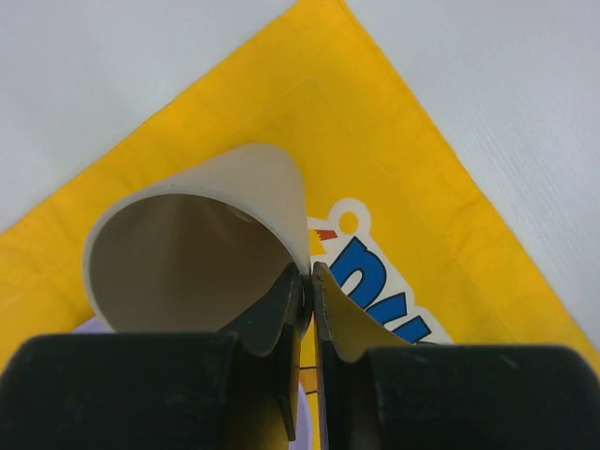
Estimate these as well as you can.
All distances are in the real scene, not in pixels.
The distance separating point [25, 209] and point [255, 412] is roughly 28 cm.
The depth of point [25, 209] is 26 cm.
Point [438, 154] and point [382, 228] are 7 cm apart.
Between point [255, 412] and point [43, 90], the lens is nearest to point [255, 412].
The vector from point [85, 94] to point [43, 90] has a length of 3 cm.
